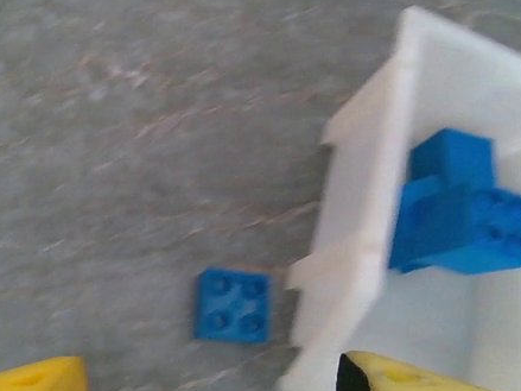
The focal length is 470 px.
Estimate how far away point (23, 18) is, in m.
0.26
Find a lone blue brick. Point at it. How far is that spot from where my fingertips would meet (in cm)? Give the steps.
Where the fingertips would meet: at (206, 378), depth ≈ 9.4 cm
Lone blue brick: at (233, 306), depth ≈ 21.6 cm
Forward = object depth - fingertip depth = 21.6 - 9.4 = 12.2 cm
Right of the fingertips ≈ 1.4 cm
Down from the fingertips ≈ 1.2 cm
Distance = √(forward² + right² + down²) = √(12.2² + 1.4² + 1.2²) = 12.3 cm
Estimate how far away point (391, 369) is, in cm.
8.1
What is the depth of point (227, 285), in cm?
21.9
